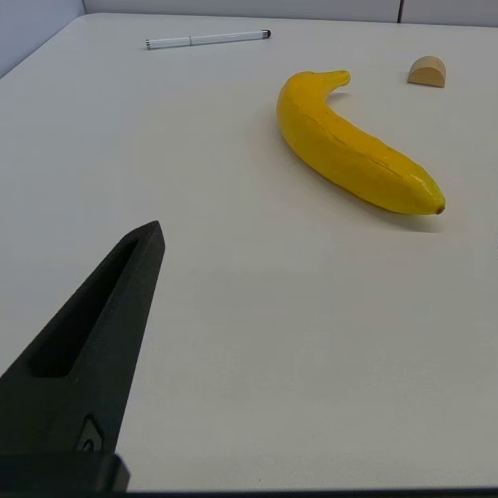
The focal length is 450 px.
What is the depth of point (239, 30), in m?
0.537
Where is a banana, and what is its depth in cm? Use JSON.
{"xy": [351, 158], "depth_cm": 28.0}
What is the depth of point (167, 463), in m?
0.168
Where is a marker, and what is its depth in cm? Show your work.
Position in the image: (252, 35)
Edge pixels: (146, 44), (270, 34)
Span in pixels = √((270 - 146)² + (44 - 34)²) = 124 px
True span ≈ 14.0 cm
Distance = focal length · true span / span in pixels = 450 · 14.0 / 124 = 50.8 cm
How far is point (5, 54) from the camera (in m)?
0.431
